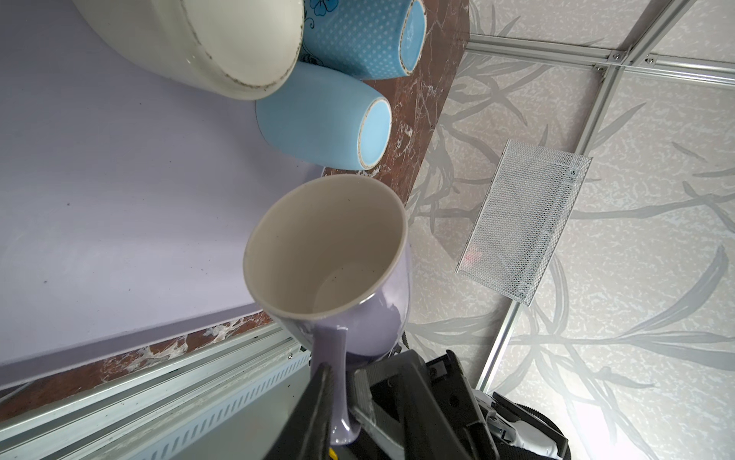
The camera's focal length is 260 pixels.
Question: Judging by the image, which way, down or up, should the handle at [330, 339] go to reach the blue mug at [325, 117]?
Answer: up

Question: Does the handle at [330, 339] have to move farther from or closer to the camera to get to the blue mug at [325, 117]?
Answer: farther

Question: In image terms, is the needed movement of the blue mug at [325, 117] to the left or to the right to align it with the gripper?
Answer: right

Question: As seen in the picture, which way should the gripper move horizontally to close the gap between itself and the handle at [330, 339]?
Answer: left

